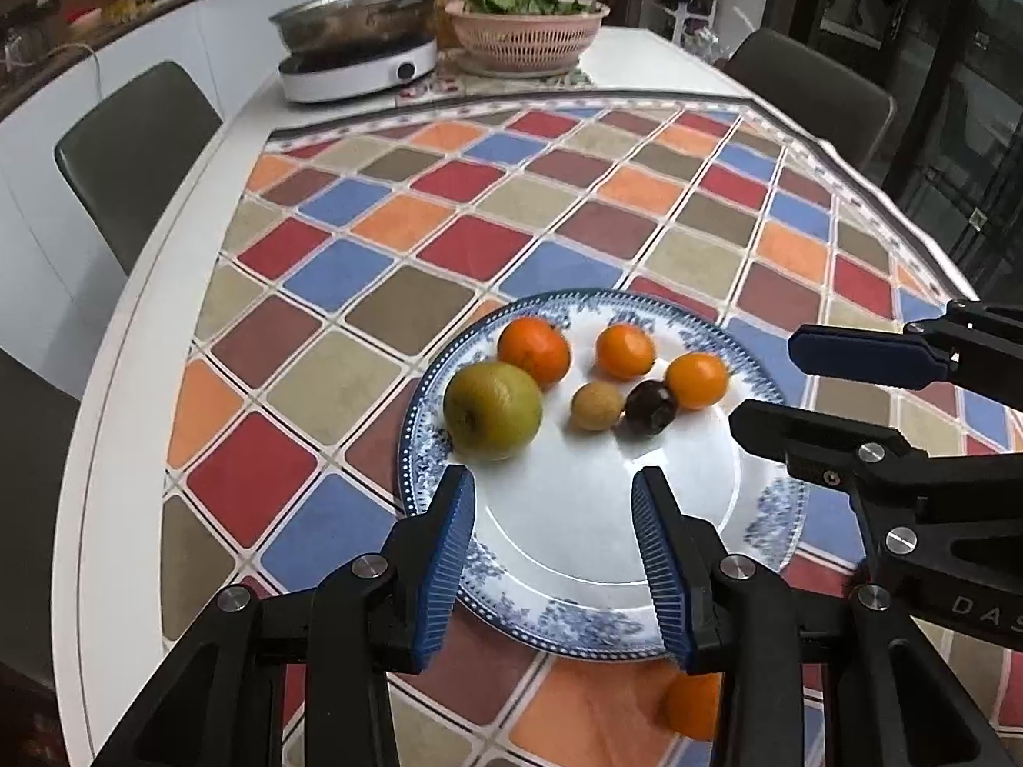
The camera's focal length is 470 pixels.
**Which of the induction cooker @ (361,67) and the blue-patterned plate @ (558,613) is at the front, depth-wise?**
blue-patterned plate

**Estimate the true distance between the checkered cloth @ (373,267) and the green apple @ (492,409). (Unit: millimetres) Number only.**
183

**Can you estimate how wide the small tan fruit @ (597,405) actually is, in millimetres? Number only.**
28

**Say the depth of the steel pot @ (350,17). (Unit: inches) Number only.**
17.7

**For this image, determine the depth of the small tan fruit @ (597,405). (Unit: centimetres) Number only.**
24.0

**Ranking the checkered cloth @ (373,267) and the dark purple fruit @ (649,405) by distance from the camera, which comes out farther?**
checkered cloth

